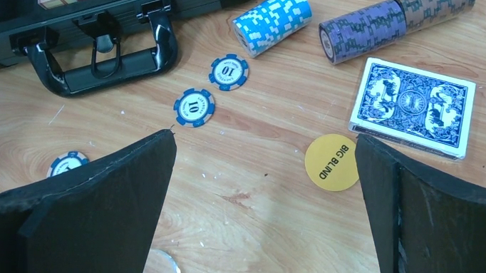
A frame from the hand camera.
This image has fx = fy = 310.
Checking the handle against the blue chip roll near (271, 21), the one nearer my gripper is the blue chip roll.
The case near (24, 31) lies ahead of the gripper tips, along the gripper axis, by fifteen centimetres.
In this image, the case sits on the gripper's left.
